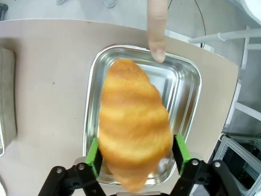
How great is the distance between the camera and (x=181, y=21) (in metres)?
1.008

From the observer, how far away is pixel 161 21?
0.405 feet

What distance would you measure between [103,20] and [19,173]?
100.2cm

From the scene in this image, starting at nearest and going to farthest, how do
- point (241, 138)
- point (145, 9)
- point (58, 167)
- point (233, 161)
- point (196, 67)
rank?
point (58, 167)
point (196, 67)
point (145, 9)
point (233, 161)
point (241, 138)

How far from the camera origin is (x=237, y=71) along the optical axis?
222 mm

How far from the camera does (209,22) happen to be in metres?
1.022

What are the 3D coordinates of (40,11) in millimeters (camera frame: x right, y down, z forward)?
(-685, -664, 853)

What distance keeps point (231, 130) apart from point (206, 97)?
1469 millimetres

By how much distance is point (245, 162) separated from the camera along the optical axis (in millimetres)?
1185

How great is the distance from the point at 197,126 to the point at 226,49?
123.3 centimetres

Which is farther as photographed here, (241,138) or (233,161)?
(241,138)

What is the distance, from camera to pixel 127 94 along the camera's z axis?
101 mm

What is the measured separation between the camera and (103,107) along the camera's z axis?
4.22 inches

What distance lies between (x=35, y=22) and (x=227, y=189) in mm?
288

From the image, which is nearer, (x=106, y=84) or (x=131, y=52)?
(x=106, y=84)

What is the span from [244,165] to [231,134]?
427mm

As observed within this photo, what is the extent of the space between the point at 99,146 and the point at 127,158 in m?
0.028

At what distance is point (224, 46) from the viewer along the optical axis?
1082 millimetres

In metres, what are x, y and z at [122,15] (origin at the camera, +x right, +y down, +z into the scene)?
(-0.052, -0.587, 0.941)

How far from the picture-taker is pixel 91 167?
9.4cm

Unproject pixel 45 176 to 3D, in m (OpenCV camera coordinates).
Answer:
(-0.178, 0.161, 0.243)

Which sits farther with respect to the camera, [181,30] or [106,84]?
[181,30]

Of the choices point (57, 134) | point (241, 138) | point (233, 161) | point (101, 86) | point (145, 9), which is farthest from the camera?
point (241, 138)
